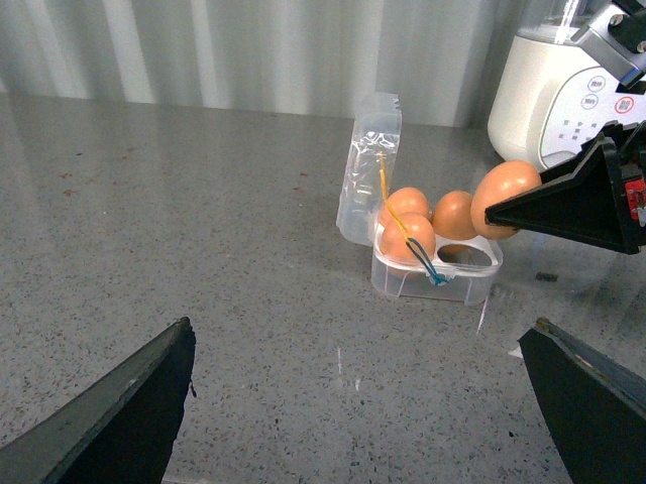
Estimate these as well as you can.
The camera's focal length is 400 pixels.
1. From this vantage point, how far off is the point at (80,249)? [m] Just the number.
0.35
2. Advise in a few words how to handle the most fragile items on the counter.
Grip gently to avoid cracking
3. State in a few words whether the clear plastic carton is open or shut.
Open, with its lid raised
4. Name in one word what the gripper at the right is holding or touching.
Egg
